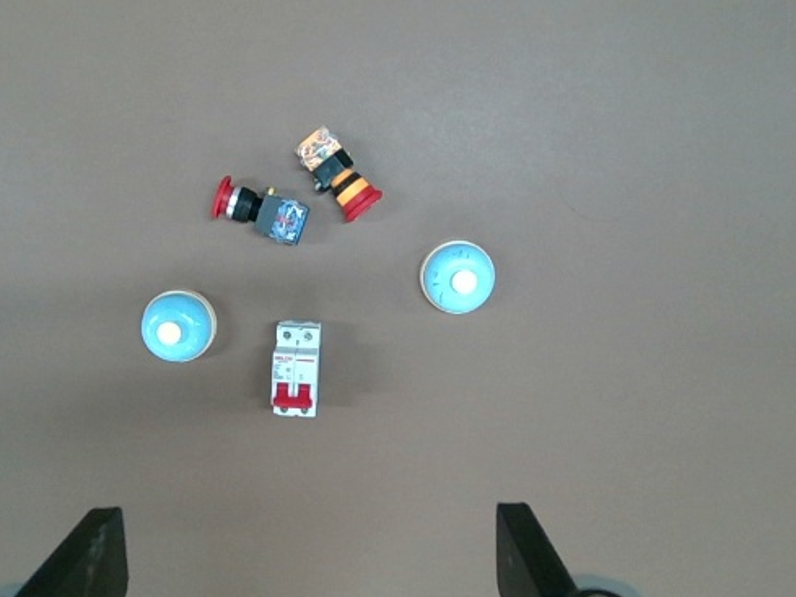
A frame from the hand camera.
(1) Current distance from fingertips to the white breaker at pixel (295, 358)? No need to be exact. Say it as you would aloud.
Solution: fourteen inches
